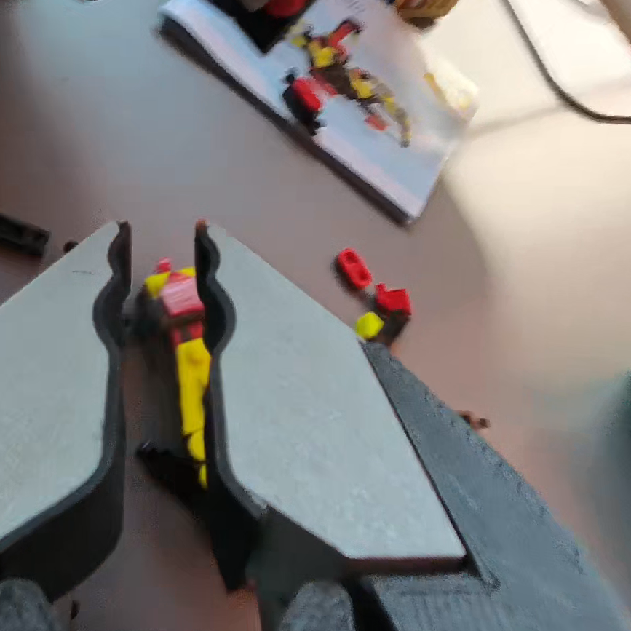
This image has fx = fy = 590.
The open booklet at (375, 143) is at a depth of 258mm.
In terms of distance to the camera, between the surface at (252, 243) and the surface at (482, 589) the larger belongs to the surface at (252, 243).
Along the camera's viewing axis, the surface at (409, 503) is 76mm out.
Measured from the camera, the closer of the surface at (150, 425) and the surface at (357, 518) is the surface at (357, 518).
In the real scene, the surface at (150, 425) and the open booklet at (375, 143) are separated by 156mm, point to point.
